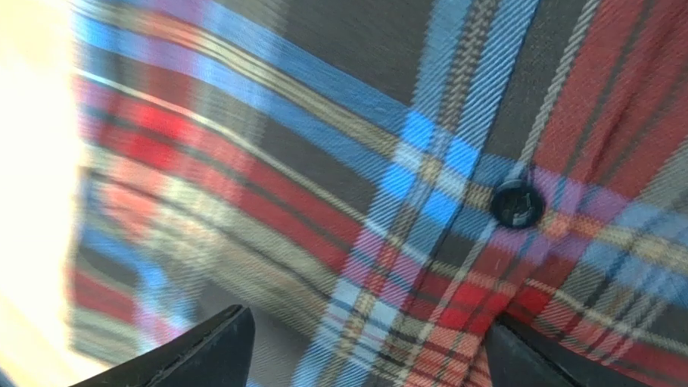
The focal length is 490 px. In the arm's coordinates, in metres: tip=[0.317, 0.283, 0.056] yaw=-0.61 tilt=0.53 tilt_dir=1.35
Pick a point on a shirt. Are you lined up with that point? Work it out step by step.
Shirt: pixel (313, 123)
Where the gripper would land: (370, 316)
Gap right in the picture ≈ -0.015 m
Gap up in the picture ≈ 0.058 m
Picture right, in the arm's axes = (cos(yaw), sin(yaw)) = (cos(-0.61), sin(-0.61)) = (0.820, -0.573)
Picture up, in the arm's axes = (-sin(yaw), cos(yaw)) = (0.573, 0.820)
Move = gap right × picture right + gap up × picture up = -0.015 × (0.820, -0.573) + 0.058 × (0.573, 0.820) = (0.021, 0.056) m
Target = tip + move = (0.317, 0.283) + (0.021, 0.056) = (0.338, 0.339) m
Distance to move = √(0.021² + 0.056²) = 0.060 m
Lined up (within 0.02 m)? 0.060 ≥ 0.02, so no
